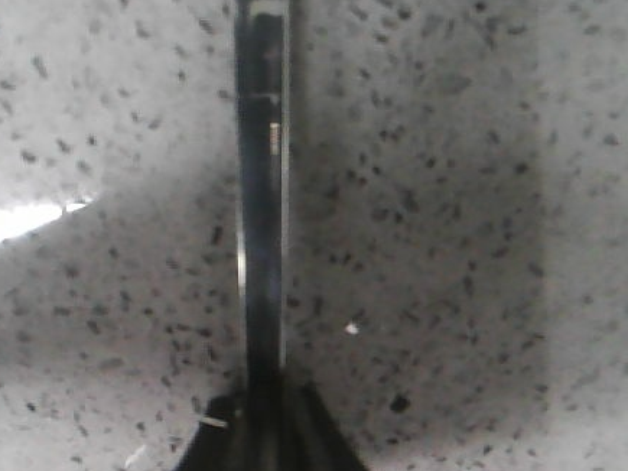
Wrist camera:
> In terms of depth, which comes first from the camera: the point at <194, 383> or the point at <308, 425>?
the point at <308, 425>
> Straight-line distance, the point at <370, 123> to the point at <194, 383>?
5.3cm
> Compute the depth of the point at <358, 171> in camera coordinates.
11.6cm
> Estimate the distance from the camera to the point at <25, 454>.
12.1cm
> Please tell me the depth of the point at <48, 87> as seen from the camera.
10.4cm
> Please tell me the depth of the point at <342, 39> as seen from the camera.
10.9cm
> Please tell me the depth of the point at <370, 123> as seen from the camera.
11.4cm
